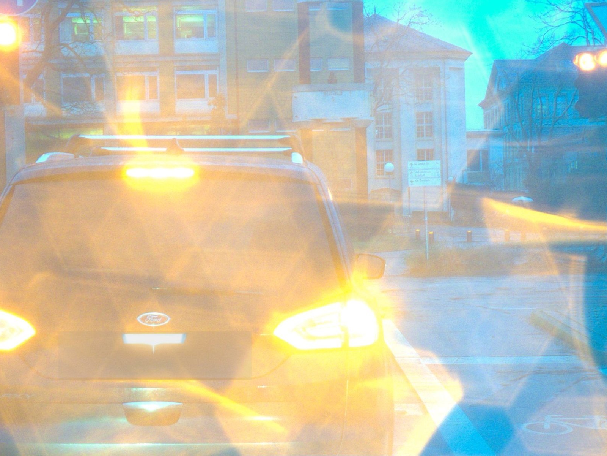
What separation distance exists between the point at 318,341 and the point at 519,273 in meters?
8.00

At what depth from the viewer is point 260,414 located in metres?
4.72

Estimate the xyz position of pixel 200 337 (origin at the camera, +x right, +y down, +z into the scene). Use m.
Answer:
(-0.38, 0.40, 4.76)

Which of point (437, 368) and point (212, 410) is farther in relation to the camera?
point (437, 368)

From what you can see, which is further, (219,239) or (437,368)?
(437,368)

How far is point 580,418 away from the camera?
1235cm

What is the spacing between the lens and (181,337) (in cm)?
474

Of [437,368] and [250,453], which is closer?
[250,453]

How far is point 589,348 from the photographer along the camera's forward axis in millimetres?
12431

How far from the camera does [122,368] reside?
473cm

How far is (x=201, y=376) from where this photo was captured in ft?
15.4

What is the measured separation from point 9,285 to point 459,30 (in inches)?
455

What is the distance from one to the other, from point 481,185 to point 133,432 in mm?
8445

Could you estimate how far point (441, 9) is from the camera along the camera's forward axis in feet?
51.3

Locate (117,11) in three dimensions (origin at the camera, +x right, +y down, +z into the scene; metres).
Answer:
(-1.82, -2.11, 12.76)

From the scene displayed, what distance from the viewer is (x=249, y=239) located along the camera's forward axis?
4767mm

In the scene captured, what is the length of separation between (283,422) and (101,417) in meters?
0.66

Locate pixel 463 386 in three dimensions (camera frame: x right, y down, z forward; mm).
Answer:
(1564, 1538, 12688)

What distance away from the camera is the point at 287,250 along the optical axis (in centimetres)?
476

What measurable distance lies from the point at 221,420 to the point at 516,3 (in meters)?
11.8

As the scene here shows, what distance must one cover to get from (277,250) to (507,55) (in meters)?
11.4
